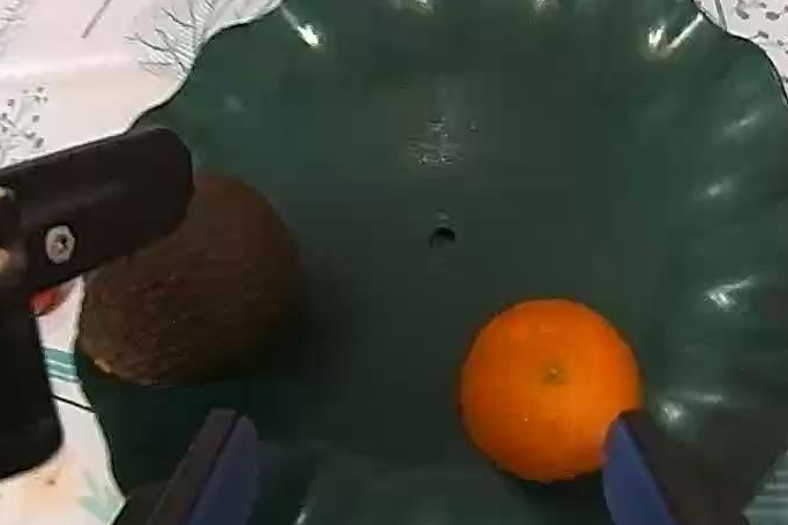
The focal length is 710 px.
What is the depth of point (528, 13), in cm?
24.7
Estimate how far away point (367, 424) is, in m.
0.199
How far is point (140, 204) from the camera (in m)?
0.105
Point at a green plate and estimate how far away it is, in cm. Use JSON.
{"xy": [468, 134], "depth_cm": 23.6}
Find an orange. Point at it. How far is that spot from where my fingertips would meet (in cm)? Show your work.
Where the fingertips would meet: at (435, 431), depth ~ 12.9 cm
Orange: at (545, 379), depth ~ 16.1 cm
Ahead = object depth - fingertip depth = 16.1 - 12.9 = 3.2 cm
Right of the fingertips ~ 2.6 cm
Down from the fingertips ~ -0.3 cm
Straight-line distance = sqrt(ahead**2 + right**2 + down**2) = sqrt(3.2**2 + 2.6**2 + (-0.3)**2) = 4.1 cm
